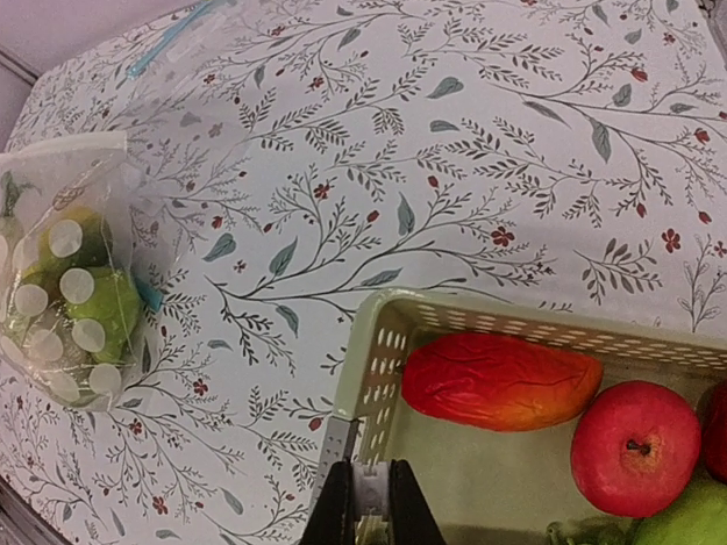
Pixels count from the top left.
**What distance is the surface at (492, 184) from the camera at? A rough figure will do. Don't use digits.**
ten inches

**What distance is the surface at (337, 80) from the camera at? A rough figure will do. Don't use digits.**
thirteen inches

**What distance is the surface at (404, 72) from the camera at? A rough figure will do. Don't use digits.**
twelve inches

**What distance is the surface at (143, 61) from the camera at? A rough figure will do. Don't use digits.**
seventeen inches

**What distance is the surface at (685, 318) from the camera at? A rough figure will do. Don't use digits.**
eight inches

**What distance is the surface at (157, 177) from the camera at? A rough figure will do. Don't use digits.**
fourteen inches

